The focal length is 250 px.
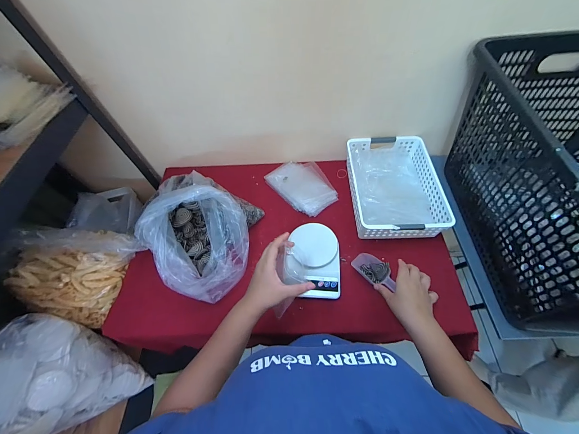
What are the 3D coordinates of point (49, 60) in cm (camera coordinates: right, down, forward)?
(-47.9, -31.2, 49.3)

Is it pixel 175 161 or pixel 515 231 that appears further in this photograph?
pixel 175 161

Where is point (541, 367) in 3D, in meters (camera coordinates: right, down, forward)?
(0.880, 0.526, 0.864)

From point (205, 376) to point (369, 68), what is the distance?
0.744 m

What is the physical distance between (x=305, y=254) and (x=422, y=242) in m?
0.303

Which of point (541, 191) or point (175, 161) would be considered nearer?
point (541, 191)

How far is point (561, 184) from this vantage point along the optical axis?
1.122ft

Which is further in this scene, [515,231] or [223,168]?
[223,168]

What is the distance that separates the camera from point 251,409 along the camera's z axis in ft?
0.760

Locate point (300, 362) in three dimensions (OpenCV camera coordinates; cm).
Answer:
(1.3, 16.9, 28.8)

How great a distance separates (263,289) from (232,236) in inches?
8.86

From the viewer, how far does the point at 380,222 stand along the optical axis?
1.984 ft

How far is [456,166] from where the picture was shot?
617 millimetres

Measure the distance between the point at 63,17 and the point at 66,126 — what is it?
197 mm

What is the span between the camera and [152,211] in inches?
22.17

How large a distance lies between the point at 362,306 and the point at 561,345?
1.413 m

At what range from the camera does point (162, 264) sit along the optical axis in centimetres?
52.4

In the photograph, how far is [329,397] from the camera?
244 millimetres

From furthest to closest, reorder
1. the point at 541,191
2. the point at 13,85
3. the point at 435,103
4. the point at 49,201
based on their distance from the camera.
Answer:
the point at 49,201
the point at 435,103
the point at 13,85
the point at 541,191

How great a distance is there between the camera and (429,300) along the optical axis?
17.76 inches

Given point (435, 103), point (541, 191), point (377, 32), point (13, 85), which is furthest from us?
point (435, 103)

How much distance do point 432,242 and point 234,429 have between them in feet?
1.921

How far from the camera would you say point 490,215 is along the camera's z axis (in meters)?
0.497
